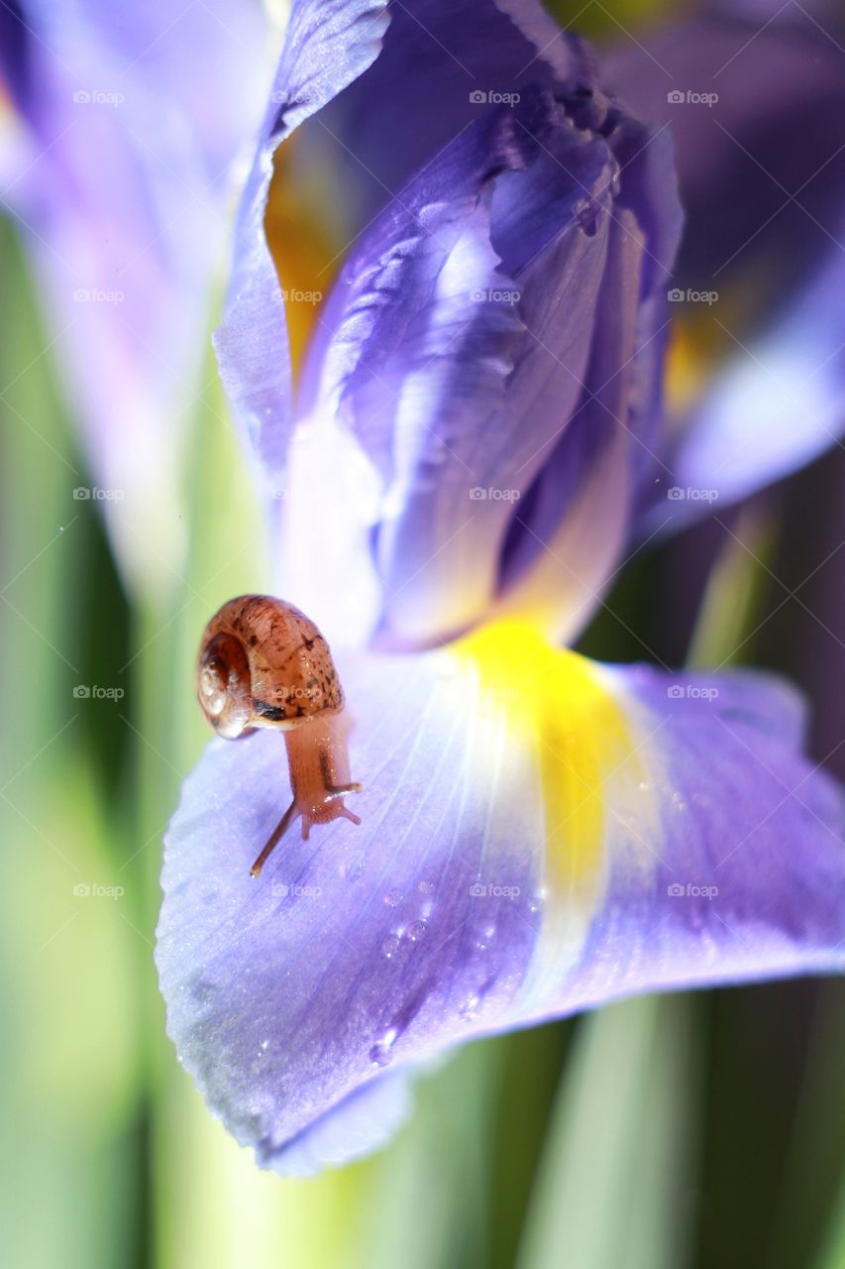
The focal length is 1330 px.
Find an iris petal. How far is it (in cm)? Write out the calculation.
Location: (486, 877)
Endpoints: (166, 993), (805, 760)
Apparent span = √((805 − 166)² + (993 − 760)²) = 680 px
True span ≈ 3.9 cm
Distance = focal length × true span ÷ apparent span = 1330 × 3.9 ÷ 680 = 7.6 cm
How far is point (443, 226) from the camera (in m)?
0.07
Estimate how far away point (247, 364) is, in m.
0.07
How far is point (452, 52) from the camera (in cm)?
7.5
